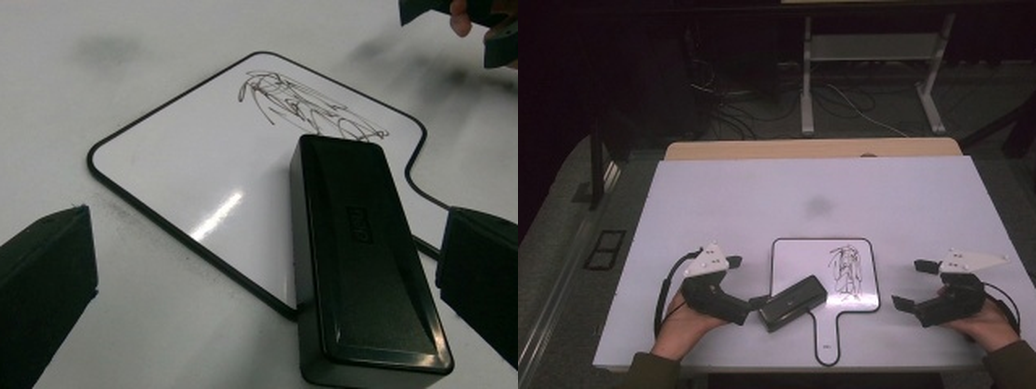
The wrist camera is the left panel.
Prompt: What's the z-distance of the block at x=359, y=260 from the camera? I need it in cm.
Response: Somewhere near 14.9 centimeters.

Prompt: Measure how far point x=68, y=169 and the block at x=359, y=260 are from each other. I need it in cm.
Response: approx 16.4 centimeters

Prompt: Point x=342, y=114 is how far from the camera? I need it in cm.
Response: About 27.5 centimeters from the camera.

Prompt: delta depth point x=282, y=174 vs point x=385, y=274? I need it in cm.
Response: 7.2 centimeters, approximately.

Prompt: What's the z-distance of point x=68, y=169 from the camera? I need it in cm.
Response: Its depth is about 19.5 centimeters.

